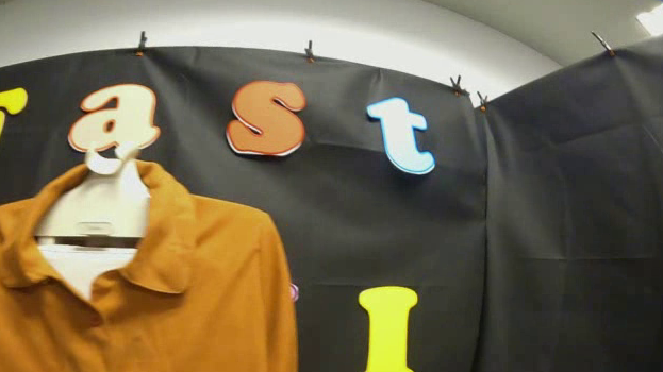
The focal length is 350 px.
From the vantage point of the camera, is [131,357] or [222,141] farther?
[222,141]

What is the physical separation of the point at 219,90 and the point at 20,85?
641 millimetres

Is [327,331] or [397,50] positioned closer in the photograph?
[327,331]

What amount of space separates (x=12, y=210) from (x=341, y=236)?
0.73m

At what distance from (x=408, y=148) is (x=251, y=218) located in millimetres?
749

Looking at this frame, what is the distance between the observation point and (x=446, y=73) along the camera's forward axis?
137.5 cm

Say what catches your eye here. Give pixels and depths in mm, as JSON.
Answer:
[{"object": "orange-brown buttoned shirt", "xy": [120, 337], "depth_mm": 261}, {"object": "white mannequin torso", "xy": [97, 220], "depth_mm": 316}]

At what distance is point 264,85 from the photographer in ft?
3.19

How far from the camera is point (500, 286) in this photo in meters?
0.93

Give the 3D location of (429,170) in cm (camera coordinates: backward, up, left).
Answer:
(-103.4, 6.4, -29.5)

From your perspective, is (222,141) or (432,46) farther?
(432,46)

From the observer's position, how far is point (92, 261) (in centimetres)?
28.5

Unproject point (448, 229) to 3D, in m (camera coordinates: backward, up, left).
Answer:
(-0.986, -0.129, -0.347)

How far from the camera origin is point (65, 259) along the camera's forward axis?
0.908ft

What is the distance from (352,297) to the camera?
83.8 centimetres

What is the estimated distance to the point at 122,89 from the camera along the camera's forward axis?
32.14 inches

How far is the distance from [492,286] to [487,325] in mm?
137

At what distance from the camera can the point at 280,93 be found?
3.213 feet
